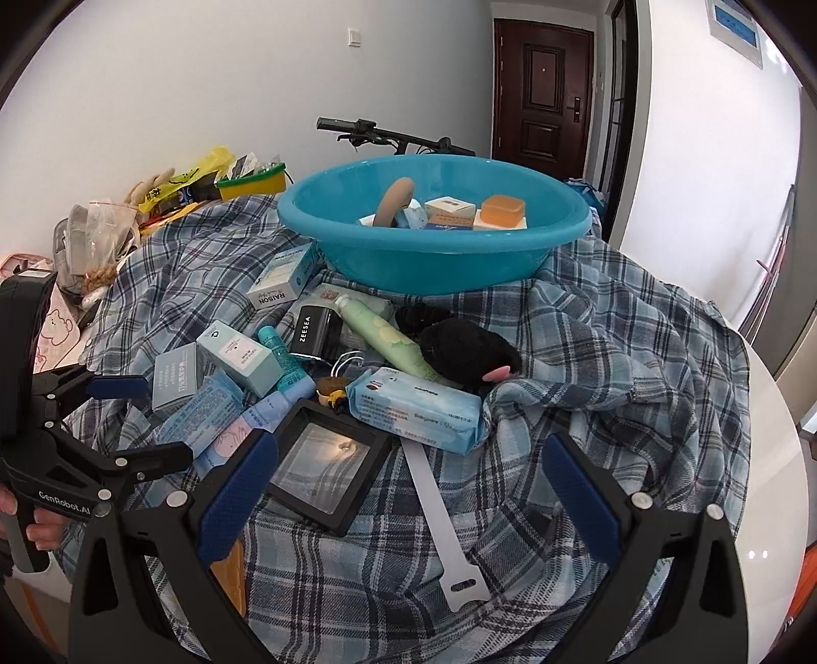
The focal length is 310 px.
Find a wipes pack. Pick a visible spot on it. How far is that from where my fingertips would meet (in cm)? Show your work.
Where the fingertips would meet: pixel (409, 427), depth ≈ 12.9 cm
Wipes pack: pixel (418, 409), depth ≈ 17.2 cm
Ahead = object depth - fingertip depth = 17.2 - 12.9 = 4.3 cm
Right of the fingertips ≈ 0.5 cm
Down from the fingertips ≈ 0.1 cm
Total distance = √(ahead² + right² + down²) = √(4.3² + 0.5² + 0.1²) = 4.3 cm
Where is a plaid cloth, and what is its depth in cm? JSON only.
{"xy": [637, 367], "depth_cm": 16.4}
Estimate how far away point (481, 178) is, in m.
0.418
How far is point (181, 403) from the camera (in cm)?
19.7
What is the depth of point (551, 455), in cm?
9.7
